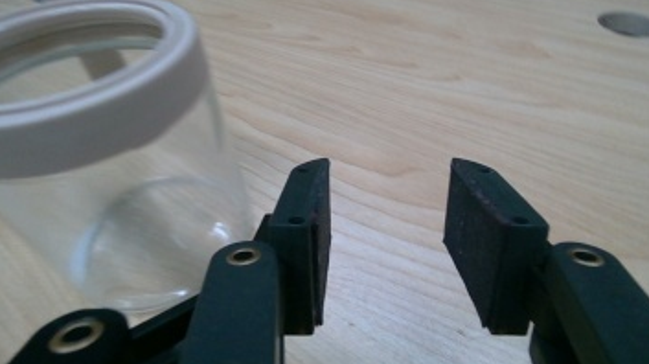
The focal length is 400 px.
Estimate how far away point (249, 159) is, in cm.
21.7
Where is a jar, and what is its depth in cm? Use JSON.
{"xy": [98, 146], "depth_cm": 10.1}
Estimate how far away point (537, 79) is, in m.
0.267
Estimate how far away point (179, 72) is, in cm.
11.1
